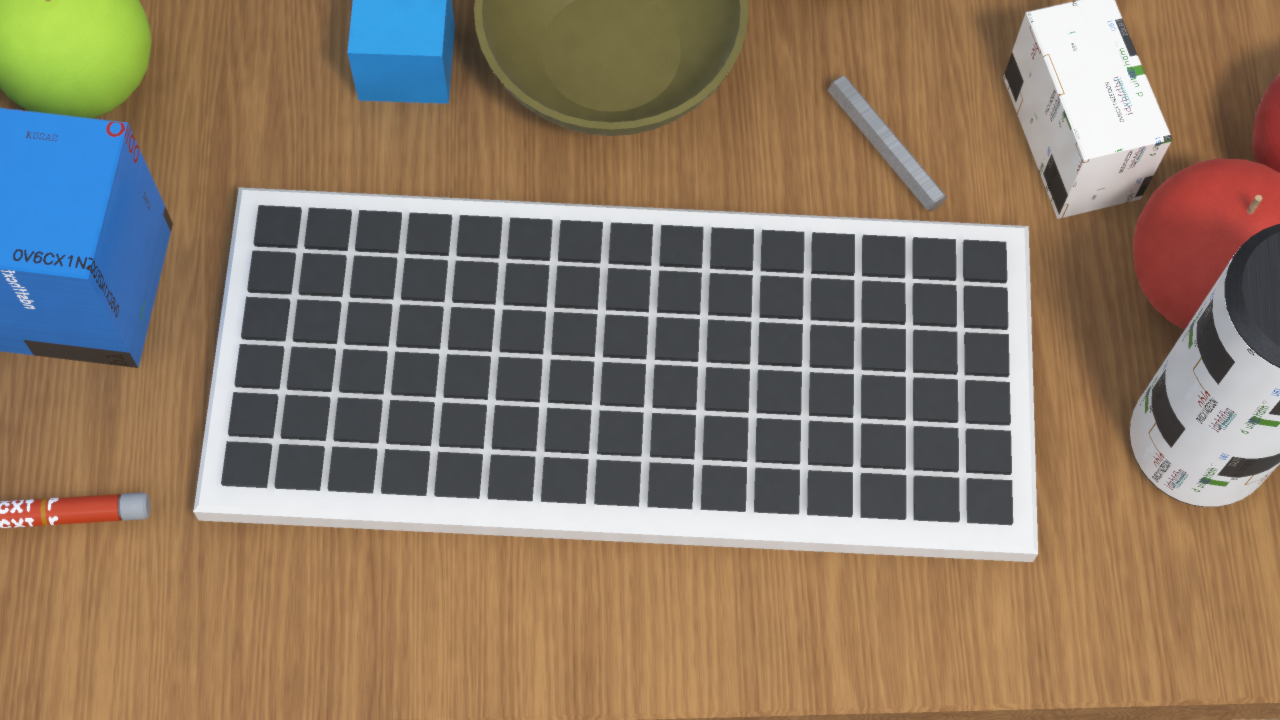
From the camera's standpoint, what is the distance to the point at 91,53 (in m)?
0.750

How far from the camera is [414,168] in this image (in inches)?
31.02

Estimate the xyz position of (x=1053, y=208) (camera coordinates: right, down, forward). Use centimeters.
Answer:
(16.0, -5.9, 78.4)

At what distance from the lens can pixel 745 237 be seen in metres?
0.759

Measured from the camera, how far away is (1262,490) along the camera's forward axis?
2.433ft

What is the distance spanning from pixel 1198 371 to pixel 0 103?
46.7 cm

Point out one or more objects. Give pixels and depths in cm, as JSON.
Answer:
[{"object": "block", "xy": [402, 50], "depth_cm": 76.7}, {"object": "keyboard", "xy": [624, 375], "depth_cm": 73.7}]

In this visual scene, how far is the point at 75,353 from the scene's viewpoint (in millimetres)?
747

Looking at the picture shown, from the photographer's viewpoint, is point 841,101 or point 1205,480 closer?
point 1205,480

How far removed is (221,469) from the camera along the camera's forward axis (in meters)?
0.724

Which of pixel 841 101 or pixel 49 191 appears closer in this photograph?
pixel 49 191

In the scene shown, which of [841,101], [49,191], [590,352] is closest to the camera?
[49,191]

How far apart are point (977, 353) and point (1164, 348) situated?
0.252ft

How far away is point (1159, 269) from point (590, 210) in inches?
8.30

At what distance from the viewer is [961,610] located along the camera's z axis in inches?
28.44

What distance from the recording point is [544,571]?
726 mm

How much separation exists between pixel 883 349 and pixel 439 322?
164 mm

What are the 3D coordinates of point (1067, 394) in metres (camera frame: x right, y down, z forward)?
(0.160, 0.013, 0.755)
